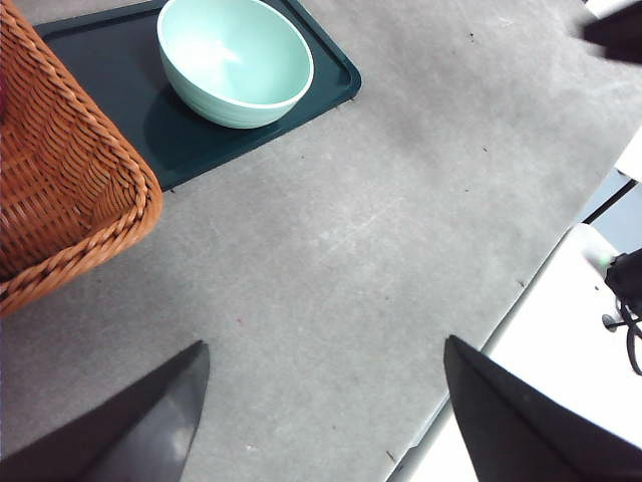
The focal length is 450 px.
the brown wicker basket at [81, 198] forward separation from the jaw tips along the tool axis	181 mm
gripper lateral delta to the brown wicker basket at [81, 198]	160 mm left
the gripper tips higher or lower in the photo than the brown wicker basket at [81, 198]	lower
